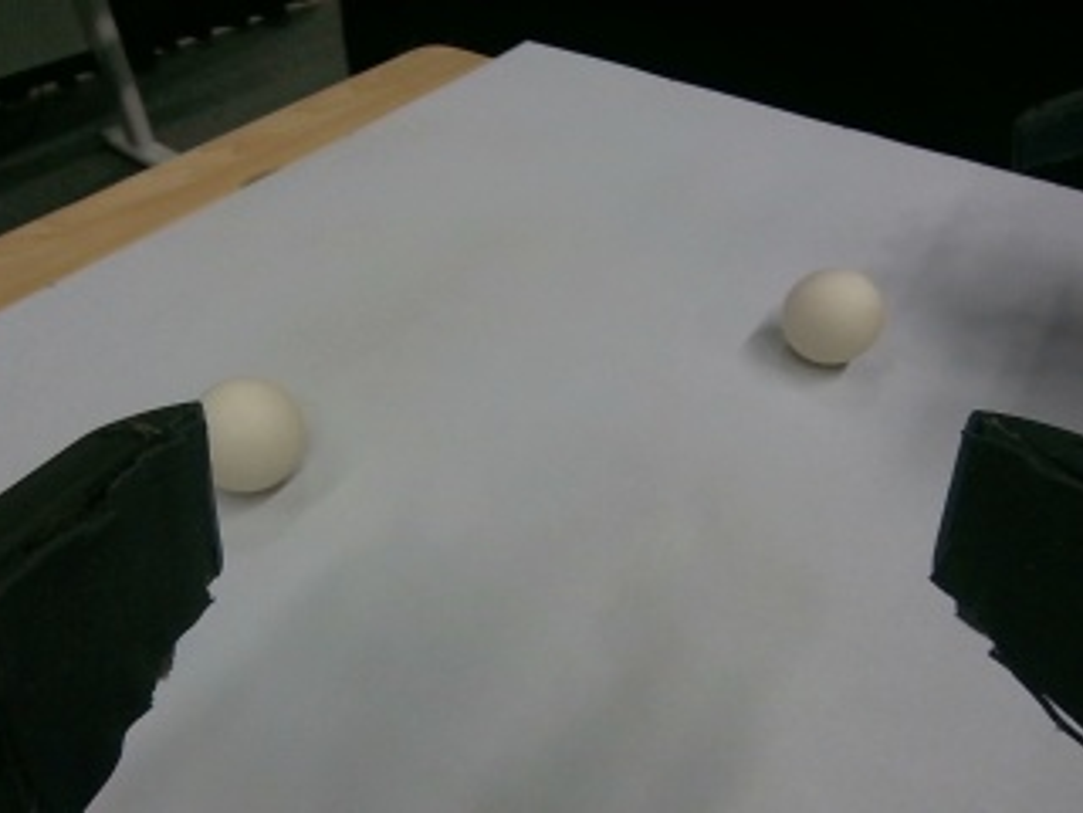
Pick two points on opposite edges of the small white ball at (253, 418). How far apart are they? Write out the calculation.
Real span ≈ 3.7 cm
Edges: (248, 380), (264, 488)
Span in pixels = √((264 - 248)² + (488 - 380)²) = 109 px
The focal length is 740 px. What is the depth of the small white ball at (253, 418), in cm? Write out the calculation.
Depth = focal length · real span / span in pixels = 740 · 3.7 / 109 = 25.1 cm
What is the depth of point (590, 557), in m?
0.250
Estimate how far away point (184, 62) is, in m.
2.163
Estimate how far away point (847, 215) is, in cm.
40.8
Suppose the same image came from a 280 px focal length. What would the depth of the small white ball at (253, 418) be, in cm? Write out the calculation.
Depth = focal length · real span / span in pixels = 280 · 3.7 / 109 = 9.5 cm
